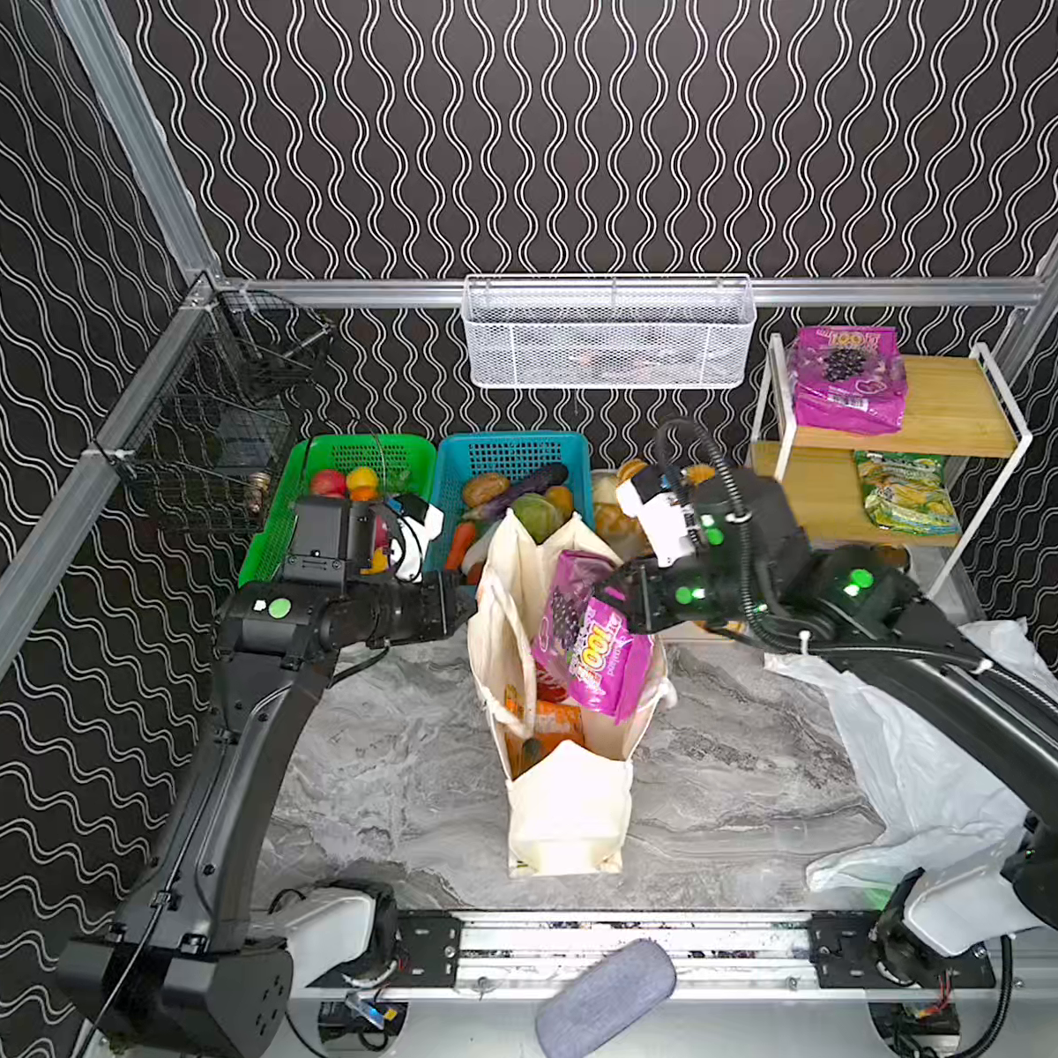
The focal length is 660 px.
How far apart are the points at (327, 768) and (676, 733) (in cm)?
48.5
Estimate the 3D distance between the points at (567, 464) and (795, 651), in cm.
78.1
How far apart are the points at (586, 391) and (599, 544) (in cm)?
43.0
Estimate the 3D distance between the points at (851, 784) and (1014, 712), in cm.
50.5
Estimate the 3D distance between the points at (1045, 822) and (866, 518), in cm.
58.5
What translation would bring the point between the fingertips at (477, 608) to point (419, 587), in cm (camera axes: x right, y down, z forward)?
-4.1, -2.7, -9.0
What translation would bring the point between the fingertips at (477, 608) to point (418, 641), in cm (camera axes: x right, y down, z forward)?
-4.1, 2.4, -9.1
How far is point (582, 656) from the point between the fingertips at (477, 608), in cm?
13.4
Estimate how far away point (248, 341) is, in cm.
102.3
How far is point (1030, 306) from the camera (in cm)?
95.9
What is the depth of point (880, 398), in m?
0.796
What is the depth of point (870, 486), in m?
0.980
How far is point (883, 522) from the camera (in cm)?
95.2
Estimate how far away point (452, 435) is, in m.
1.188
